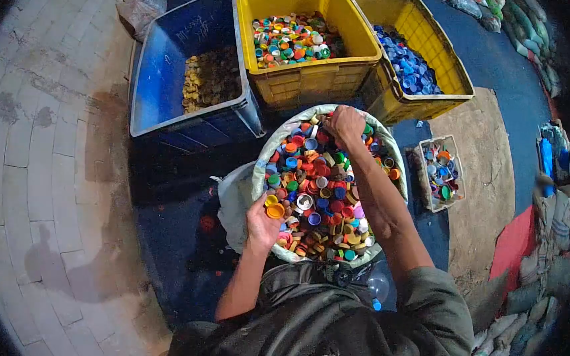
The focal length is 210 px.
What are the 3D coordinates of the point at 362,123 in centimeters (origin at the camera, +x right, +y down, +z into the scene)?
(18.7, -13.1, 45.8)

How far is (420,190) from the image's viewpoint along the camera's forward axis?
1.227 metres

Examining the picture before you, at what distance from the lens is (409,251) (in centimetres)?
25.8

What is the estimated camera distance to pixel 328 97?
771mm

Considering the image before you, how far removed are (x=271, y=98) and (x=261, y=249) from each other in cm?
52.3

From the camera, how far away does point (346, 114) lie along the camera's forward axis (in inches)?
17.93

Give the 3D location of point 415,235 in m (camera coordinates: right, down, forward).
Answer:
(0.215, 0.095, 0.278)

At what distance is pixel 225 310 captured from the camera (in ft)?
1.205

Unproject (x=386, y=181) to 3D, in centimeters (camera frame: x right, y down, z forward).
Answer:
(19.3, 0.8, 35.6)

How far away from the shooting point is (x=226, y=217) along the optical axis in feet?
2.834

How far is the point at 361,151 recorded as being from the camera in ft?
1.332

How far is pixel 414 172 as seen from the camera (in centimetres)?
122.4

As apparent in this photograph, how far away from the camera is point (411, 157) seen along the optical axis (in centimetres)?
123.2

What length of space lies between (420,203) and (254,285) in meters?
1.341

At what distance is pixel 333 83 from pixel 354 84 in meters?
0.103
